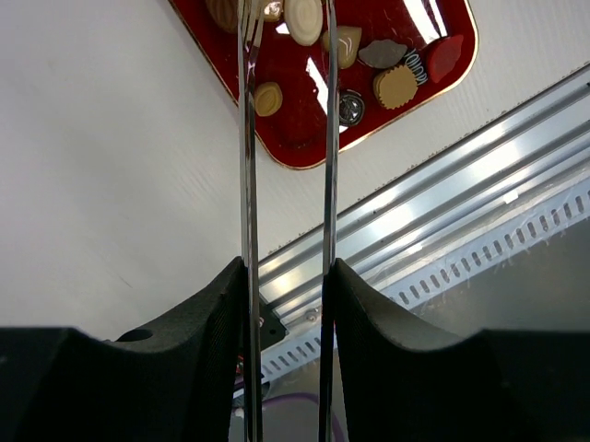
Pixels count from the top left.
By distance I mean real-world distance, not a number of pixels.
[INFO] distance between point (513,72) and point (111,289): 39.1 cm.
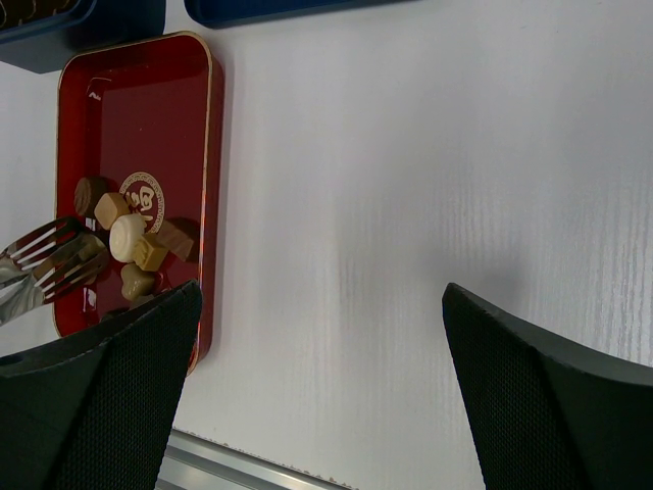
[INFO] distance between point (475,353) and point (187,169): 24.1 cm.
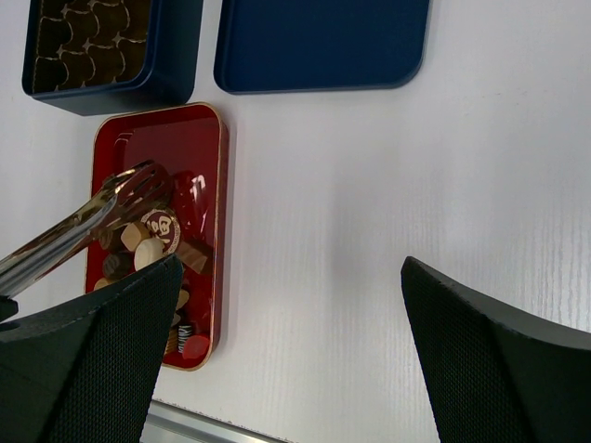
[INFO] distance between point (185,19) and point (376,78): 19.3 cm.
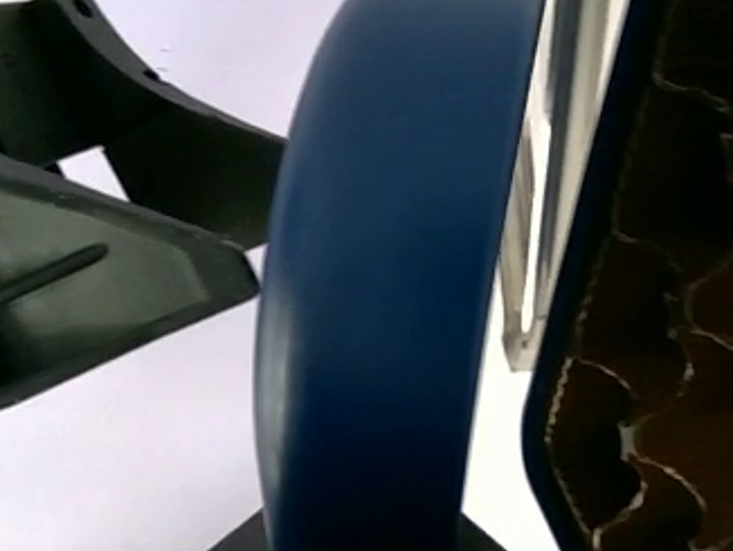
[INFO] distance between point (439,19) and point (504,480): 41.8 cm.
